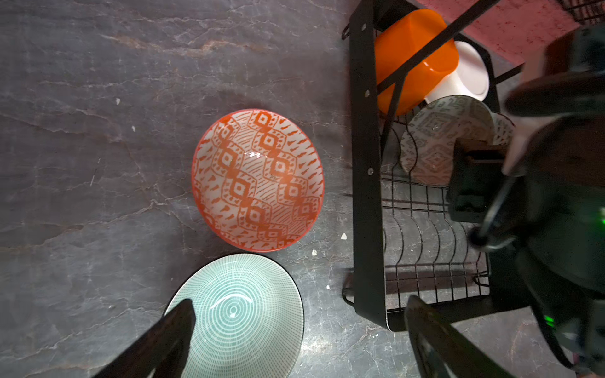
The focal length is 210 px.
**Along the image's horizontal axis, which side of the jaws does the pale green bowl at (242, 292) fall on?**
left

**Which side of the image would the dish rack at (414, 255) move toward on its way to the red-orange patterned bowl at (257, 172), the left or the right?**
left

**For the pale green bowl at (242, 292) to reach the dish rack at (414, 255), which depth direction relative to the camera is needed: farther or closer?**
farther

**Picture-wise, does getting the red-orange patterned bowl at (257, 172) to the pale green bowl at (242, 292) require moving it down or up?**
down

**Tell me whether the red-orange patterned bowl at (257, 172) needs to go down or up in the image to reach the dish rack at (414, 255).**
down

